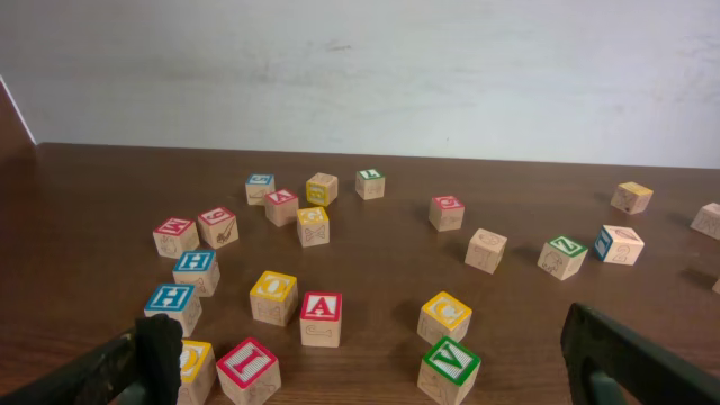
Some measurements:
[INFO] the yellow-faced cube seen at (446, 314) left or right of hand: Right.
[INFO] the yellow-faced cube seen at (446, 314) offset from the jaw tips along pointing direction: 0.148 meters.
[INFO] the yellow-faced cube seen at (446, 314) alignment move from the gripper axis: 0.068 meters to the right, 0.132 meters down.
